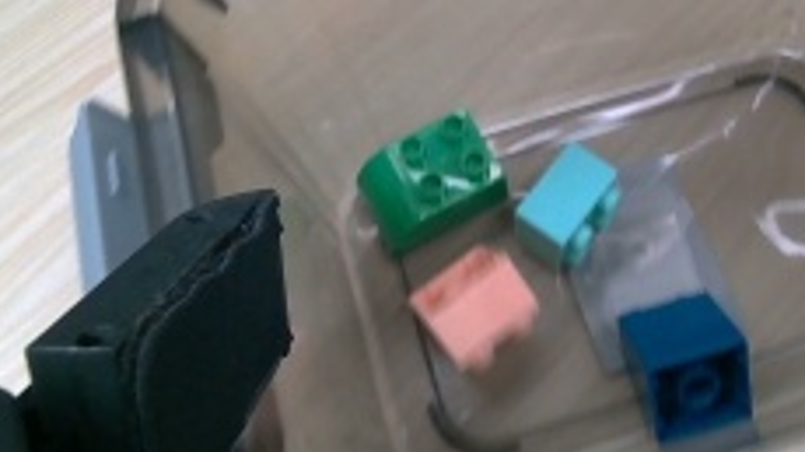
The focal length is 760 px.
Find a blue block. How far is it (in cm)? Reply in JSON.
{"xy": [565, 211], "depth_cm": 24.3}
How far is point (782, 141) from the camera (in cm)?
28.9
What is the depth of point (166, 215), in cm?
14.7
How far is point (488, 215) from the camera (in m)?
0.277
